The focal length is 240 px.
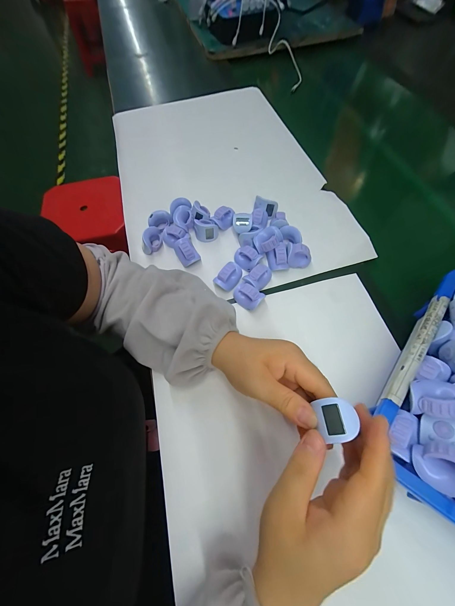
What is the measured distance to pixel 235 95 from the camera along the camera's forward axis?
1.955 ft

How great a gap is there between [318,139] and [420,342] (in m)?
1.34

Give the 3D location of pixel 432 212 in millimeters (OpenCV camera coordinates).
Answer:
(1266, -557, 1463)

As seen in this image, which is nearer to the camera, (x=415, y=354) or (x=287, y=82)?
(x=415, y=354)

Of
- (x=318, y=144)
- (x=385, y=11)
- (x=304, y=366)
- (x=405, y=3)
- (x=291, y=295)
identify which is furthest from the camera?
(x=318, y=144)

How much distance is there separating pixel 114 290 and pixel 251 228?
22.0 centimetres

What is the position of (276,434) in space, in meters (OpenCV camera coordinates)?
(0.054, 0.146, 0.264)

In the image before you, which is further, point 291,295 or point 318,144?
point 318,144

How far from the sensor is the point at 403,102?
1120 mm

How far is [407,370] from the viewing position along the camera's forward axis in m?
0.23

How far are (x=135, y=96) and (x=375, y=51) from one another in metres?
0.99

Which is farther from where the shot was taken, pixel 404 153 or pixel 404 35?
pixel 404 153

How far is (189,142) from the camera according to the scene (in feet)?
2.33

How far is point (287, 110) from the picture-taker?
91.9 centimetres

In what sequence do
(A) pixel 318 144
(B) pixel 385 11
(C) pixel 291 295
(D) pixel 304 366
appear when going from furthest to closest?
(A) pixel 318 144 > (B) pixel 385 11 > (C) pixel 291 295 > (D) pixel 304 366

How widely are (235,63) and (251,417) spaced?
0.93 metres

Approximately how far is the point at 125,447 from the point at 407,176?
75.58 inches

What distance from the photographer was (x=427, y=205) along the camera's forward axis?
145.8cm

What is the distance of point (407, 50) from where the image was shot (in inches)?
36.75

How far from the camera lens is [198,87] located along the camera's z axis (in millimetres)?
808

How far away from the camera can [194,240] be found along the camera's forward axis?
39.6cm

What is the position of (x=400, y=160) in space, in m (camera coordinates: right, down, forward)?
(1.015, -0.834, 1.385)

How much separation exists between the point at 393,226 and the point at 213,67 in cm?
155.3
